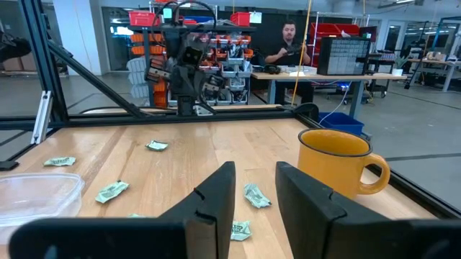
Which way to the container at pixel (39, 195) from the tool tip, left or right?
Left.
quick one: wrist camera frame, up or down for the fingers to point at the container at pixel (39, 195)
Down.
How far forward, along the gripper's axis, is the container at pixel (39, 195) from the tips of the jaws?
21.3cm.
